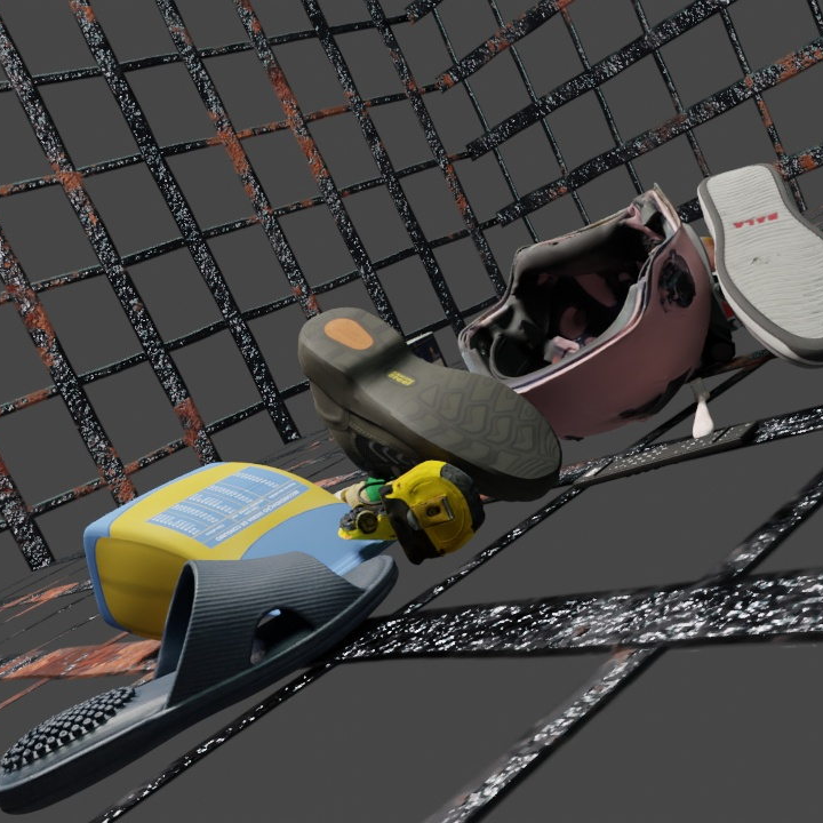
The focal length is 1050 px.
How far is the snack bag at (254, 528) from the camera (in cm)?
85.9
